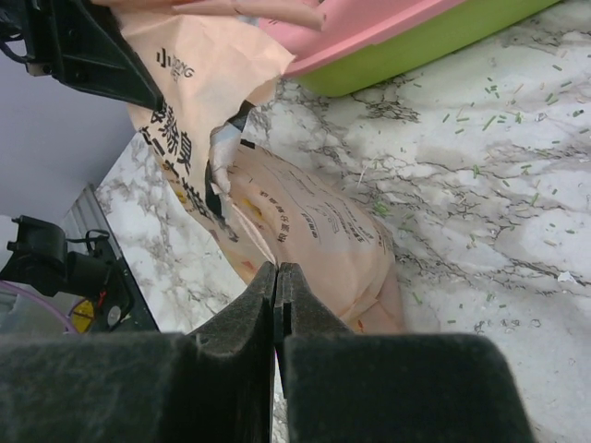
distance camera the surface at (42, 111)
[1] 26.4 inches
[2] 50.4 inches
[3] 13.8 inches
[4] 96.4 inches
1
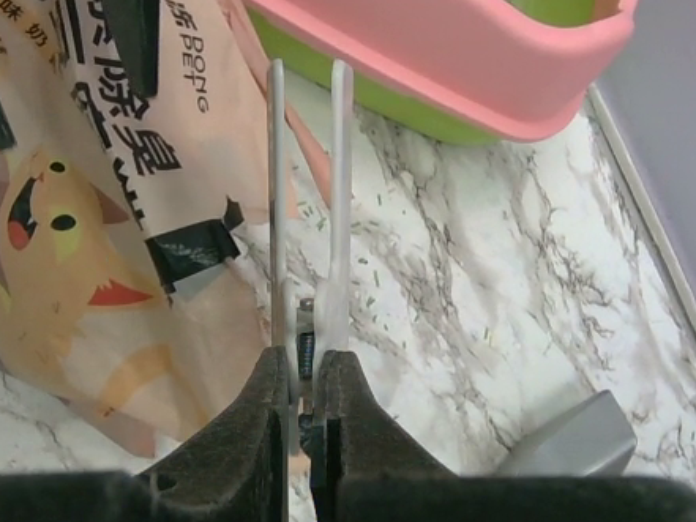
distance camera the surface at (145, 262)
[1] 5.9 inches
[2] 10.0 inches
2
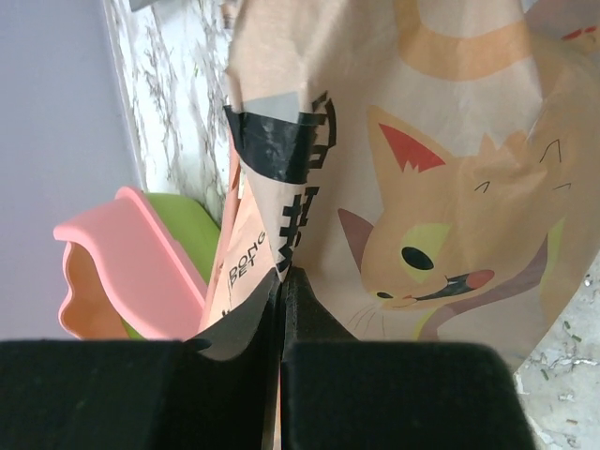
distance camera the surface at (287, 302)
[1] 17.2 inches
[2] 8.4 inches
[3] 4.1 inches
3
